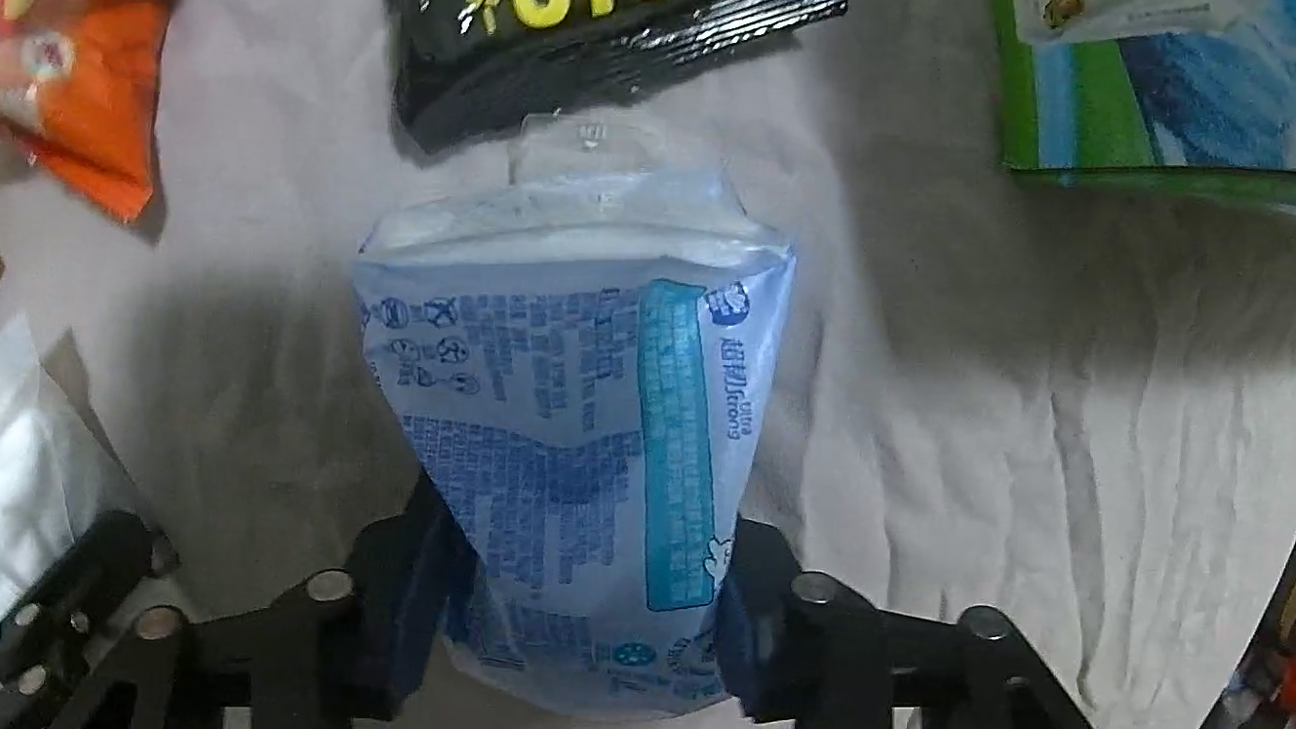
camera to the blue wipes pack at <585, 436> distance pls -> 8 centimetres.
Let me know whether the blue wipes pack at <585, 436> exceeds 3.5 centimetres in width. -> Yes.
